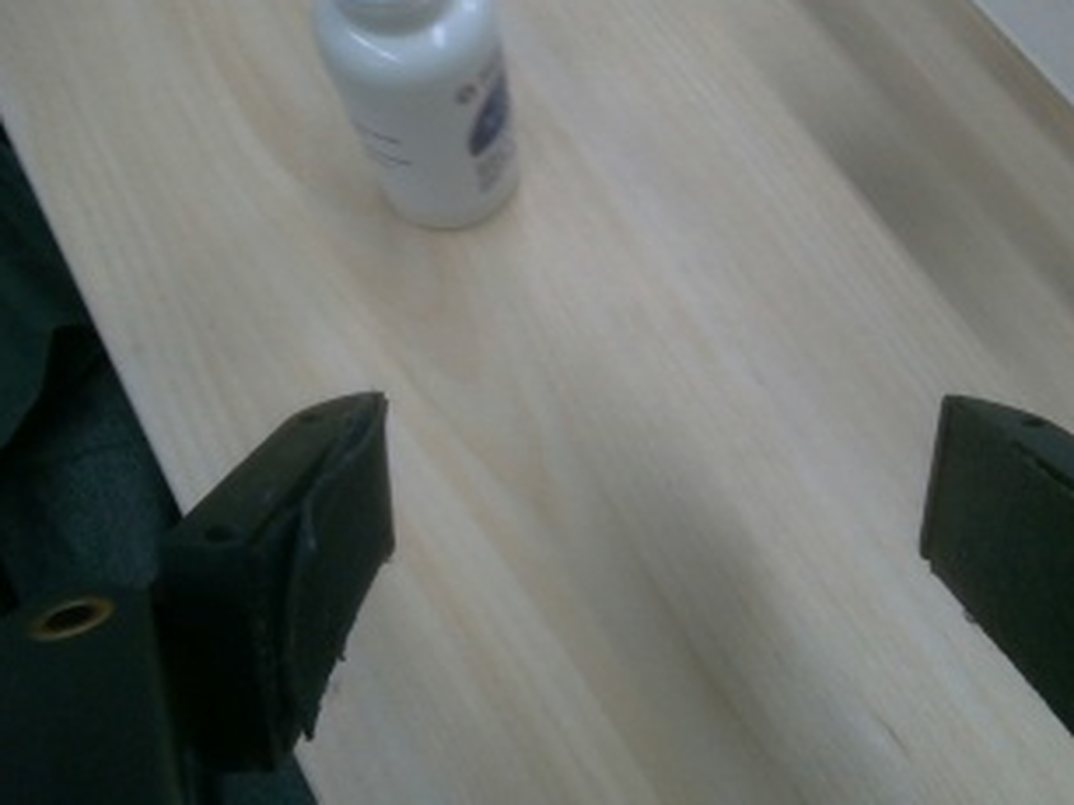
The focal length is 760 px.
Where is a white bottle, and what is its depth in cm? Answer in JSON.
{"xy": [404, 15], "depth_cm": 11.4}
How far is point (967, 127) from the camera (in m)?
0.174
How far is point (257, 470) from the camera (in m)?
0.075
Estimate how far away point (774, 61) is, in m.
0.179
